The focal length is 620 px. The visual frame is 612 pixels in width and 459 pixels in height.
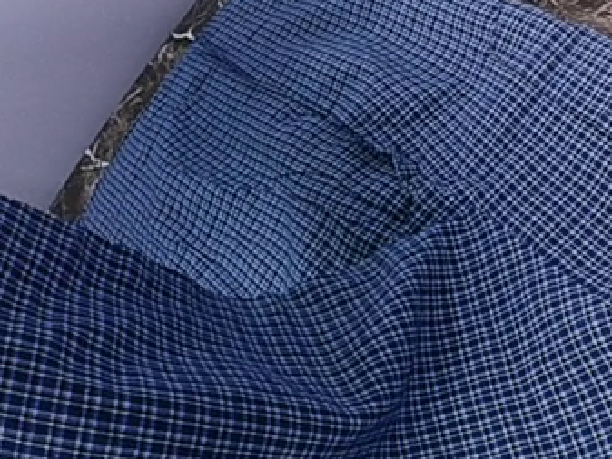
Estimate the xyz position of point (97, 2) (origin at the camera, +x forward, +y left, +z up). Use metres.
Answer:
(0.627, 0.229, 0.250)

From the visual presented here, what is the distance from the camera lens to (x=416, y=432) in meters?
0.27

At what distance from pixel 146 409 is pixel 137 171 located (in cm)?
38.5

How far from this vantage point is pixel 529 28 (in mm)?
322

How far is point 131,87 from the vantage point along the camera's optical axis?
669mm

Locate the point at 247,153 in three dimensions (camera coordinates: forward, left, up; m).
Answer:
(0.468, 0.044, 0.058)

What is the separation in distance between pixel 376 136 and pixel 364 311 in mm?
121

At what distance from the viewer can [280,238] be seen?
40.1cm

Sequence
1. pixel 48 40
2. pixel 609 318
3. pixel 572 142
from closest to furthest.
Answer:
1. pixel 609 318
2. pixel 572 142
3. pixel 48 40

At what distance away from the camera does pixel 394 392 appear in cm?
27.1

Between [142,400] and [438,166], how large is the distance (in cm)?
21.5

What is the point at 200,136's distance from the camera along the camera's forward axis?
1.689ft

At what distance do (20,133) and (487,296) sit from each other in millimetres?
565

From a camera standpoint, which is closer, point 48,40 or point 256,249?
point 256,249

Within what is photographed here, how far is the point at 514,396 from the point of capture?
253mm

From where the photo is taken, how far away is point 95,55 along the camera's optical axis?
2.143 feet

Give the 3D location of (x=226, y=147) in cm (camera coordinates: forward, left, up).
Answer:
(49.3, 6.4, 6.5)

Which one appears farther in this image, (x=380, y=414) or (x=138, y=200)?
(x=138, y=200)

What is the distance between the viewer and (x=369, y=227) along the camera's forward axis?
34.5 cm

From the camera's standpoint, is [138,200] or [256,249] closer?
[256,249]

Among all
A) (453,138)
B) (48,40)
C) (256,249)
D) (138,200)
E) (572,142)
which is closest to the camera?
(572,142)

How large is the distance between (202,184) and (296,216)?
0.381 ft

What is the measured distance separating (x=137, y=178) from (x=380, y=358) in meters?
0.34
